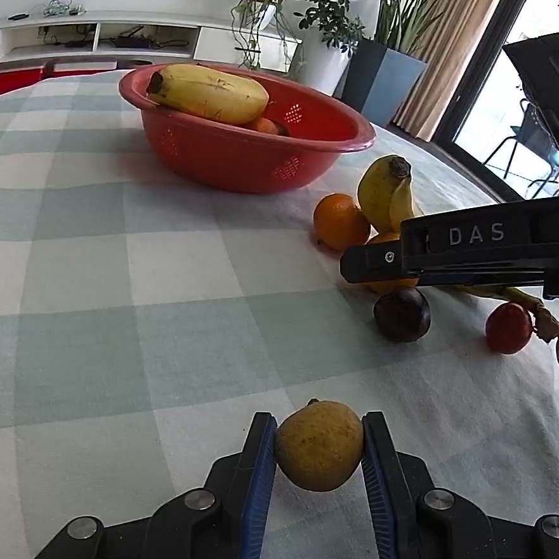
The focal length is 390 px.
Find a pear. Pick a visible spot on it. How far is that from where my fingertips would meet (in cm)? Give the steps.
Where the fingertips would meet: pixel (315, 428), depth ≈ 13.1 cm
Pear: pixel (320, 445), depth ≈ 10.7 cm
Ahead = object depth − fingertip depth = 10.7 − 13.1 = -2.4 cm
Right of the fingertips ≈ 0.1 cm
Down from the fingertips ≈ -0.1 cm
Distance = √(ahead² + right² + down²) = √((-2.4)² + 0.1² + (-0.1)²) = 2.4 cm
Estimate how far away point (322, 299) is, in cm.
20.6
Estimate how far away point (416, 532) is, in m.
0.07
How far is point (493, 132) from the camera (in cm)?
239.7
